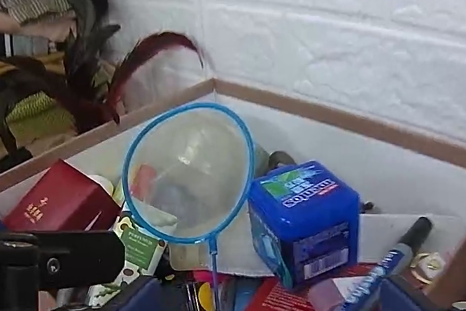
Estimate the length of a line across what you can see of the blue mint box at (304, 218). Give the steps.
Real size ≈ 7.1 cm
Edge pixels: (283, 167), (328, 273)
Apparent size = sqrt((328 - 283)^2 + (273 - 167)^2) = 115 px
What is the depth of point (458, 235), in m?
0.310
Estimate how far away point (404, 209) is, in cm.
36.2
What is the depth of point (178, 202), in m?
0.317
